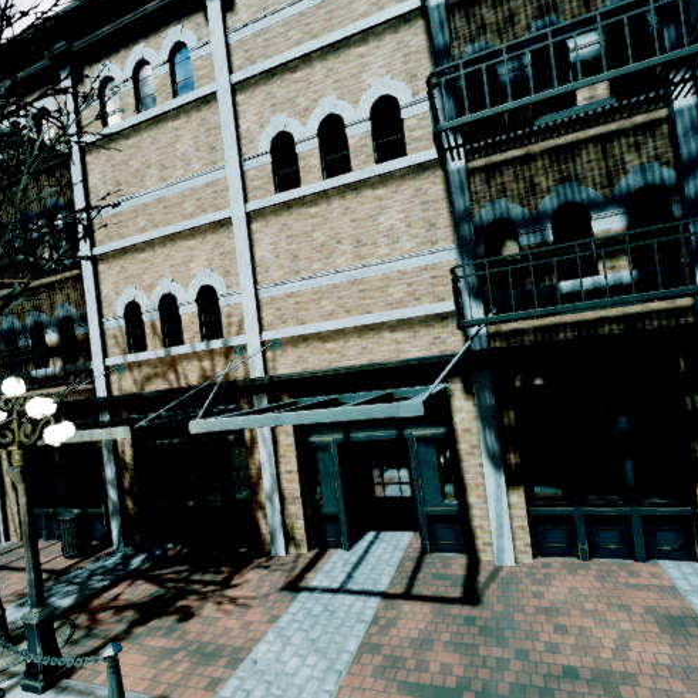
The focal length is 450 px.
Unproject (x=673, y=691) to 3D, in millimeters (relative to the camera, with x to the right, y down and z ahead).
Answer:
(3000, 3204, 4343)

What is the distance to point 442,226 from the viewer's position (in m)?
7.73

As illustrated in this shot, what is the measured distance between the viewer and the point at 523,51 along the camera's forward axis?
20.0 ft

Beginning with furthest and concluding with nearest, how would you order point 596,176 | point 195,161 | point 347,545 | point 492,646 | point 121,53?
point 121,53
point 195,161
point 347,545
point 596,176
point 492,646

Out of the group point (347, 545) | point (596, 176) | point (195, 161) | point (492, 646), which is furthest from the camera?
point (195, 161)

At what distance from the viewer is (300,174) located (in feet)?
27.9

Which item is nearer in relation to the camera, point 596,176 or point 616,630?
point 616,630

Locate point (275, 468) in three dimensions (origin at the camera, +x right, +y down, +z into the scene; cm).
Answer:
(-143, 227, 843)

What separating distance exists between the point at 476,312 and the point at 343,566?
15.7 ft

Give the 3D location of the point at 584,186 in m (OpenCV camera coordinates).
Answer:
(3.43, -2.37, 7.10)

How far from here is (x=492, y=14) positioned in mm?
7545

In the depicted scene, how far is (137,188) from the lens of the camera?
31.7 ft

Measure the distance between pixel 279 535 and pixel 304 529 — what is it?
0.50 metres

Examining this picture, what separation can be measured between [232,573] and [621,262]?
799 cm

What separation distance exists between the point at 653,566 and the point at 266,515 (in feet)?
20.6

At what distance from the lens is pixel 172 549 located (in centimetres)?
924

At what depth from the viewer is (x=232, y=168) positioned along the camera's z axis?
8.77 meters

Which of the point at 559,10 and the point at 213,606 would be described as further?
the point at 559,10

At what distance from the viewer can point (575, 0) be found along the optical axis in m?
7.21

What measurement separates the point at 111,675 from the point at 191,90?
10.1 meters

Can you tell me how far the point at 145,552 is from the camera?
916cm

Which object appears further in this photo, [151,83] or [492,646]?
[151,83]

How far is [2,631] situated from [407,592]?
5.71 metres
